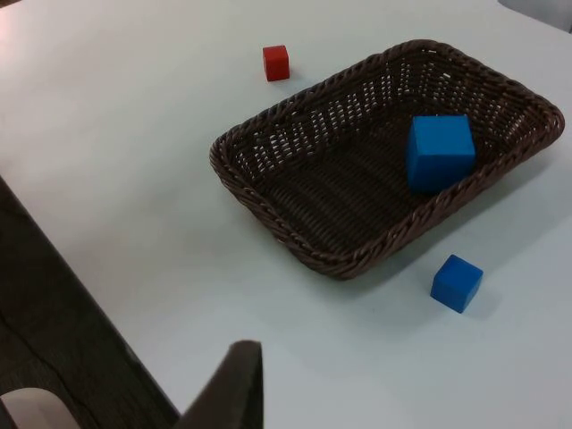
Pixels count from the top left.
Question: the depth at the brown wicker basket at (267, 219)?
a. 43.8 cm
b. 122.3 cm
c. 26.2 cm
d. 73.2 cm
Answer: a

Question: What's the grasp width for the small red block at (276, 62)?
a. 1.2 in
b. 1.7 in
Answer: a

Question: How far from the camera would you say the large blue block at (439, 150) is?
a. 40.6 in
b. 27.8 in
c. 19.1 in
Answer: c

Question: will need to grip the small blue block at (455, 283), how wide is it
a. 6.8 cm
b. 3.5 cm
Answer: b

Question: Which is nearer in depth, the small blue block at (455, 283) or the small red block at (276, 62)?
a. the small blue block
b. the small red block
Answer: a

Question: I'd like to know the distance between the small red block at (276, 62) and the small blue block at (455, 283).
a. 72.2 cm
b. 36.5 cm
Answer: b

